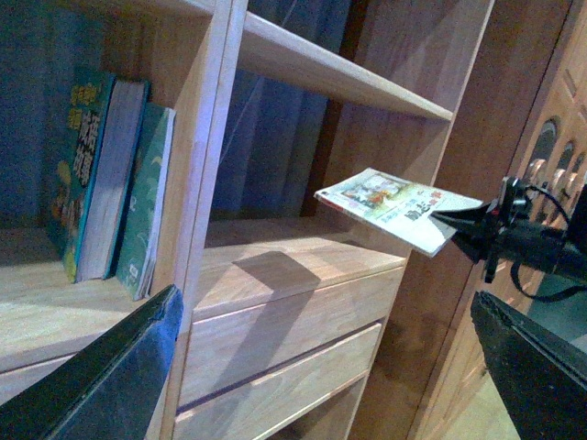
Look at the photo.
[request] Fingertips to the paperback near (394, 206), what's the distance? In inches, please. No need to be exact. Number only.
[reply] 16
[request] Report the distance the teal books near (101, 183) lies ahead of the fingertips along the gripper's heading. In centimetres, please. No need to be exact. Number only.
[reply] 31
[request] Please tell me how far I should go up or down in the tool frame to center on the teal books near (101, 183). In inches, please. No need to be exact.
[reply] 4 down
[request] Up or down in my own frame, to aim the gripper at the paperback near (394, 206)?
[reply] down
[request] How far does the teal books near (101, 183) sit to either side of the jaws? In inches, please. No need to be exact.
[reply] 9 left
